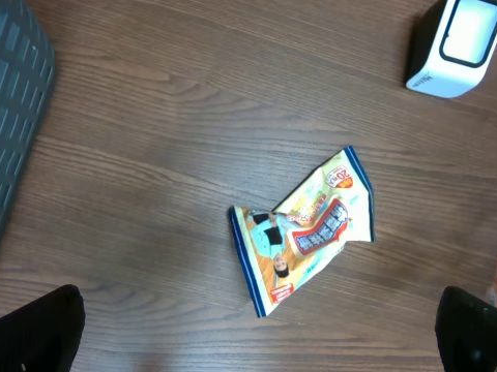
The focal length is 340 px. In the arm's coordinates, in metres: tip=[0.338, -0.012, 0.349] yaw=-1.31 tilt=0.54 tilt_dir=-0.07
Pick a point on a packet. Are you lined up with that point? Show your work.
Packet: at (291, 238)
Going straight down, the gripper lands at: (201, 226)
Offset right in the image ≈ 0.108 m
Offset up in the image ≈ -0.012 m
Image right, in the arm's axes = (cos(yaw), sin(yaw)) = (cos(-1.31), sin(-1.31)) = (0.258, -0.966)
Image up, in the arm's axes = (-sin(yaw), cos(yaw)) = (0.966, 0.258)
Move = offset right × image right + offset up × image up = 0.108 × (0.258, -0.966) + (-0.012) × (0.966, 0.258) = (0.016, -0.107) m
New position = tip + move = (0.338, -0.012) + (0.016, -0.107) = (0.354, -0.119) m
Length of the move = √(0.016² + (-0.107)²) = 0.108 m
Lined up (within 0.02 m)? 0.108 ≥ 0.02, so no
